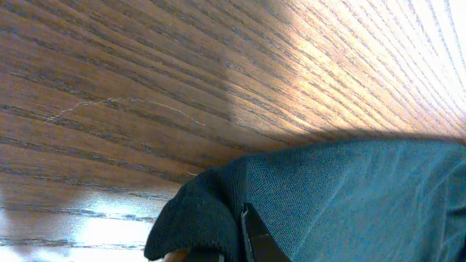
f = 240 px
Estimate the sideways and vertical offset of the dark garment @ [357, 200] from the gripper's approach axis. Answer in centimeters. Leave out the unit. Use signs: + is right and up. [9.1, -5.1]
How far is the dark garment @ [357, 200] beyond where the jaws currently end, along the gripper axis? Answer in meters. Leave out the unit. 0.063
